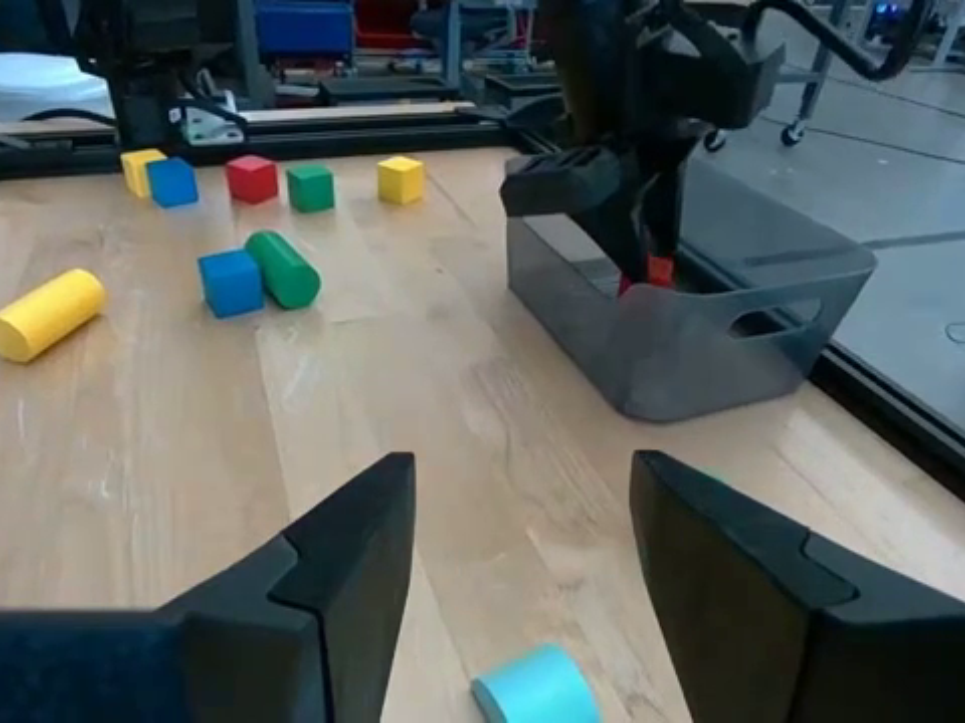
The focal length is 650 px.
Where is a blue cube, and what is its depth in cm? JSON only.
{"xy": [232, 284], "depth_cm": 39.7}
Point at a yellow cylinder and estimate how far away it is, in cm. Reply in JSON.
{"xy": [47, 316], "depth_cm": 35.8}
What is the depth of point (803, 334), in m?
0.339
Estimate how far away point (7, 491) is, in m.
0.284
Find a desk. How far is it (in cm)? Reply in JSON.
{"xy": [119, 462], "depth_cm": 30.1}
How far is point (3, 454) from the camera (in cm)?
30.1
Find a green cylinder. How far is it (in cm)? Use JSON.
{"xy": [282, 266], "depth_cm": 40.8}
